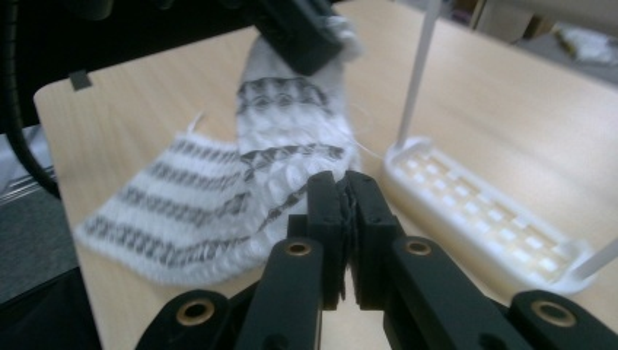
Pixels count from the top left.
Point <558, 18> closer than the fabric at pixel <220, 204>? nope
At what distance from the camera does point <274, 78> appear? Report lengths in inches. 5.5 in
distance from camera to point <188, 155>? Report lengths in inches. 12.2 in
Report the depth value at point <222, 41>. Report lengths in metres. 0.477 m
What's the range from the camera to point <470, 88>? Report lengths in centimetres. 39.7 cm
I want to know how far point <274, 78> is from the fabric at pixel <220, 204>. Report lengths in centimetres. 15.4 cm
